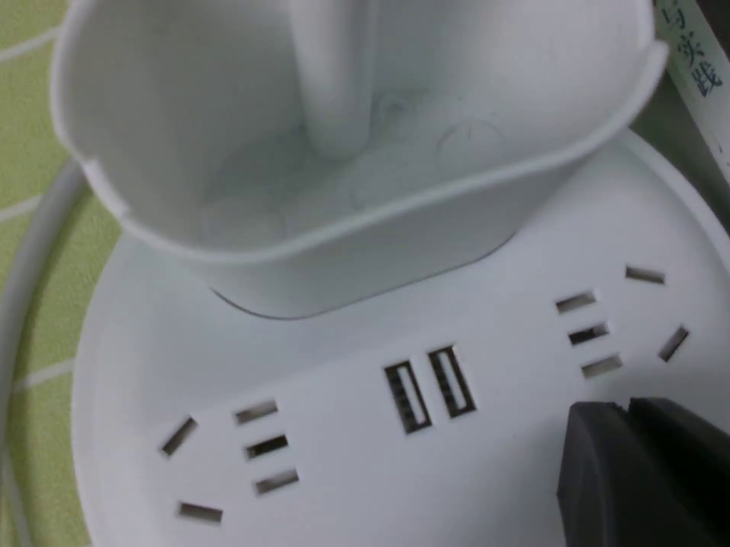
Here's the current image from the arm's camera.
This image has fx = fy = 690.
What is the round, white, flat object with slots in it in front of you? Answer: A power strip
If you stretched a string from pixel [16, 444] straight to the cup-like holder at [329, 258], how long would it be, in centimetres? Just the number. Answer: 10.5
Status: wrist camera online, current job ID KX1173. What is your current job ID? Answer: KX1173
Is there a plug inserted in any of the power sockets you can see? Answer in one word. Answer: No
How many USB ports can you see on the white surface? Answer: There are two USB ports.
